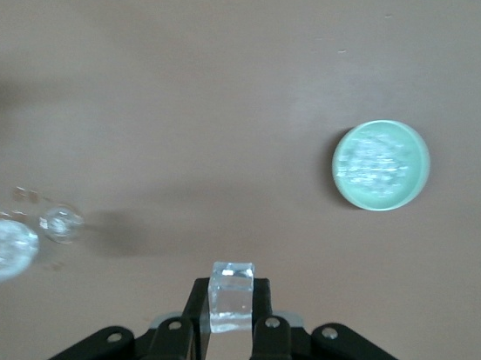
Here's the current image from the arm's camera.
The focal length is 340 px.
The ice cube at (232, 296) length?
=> 0.029 meters.
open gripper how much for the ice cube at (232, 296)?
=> 0.019 meters.
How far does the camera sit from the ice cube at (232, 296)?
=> 0.141 meters.
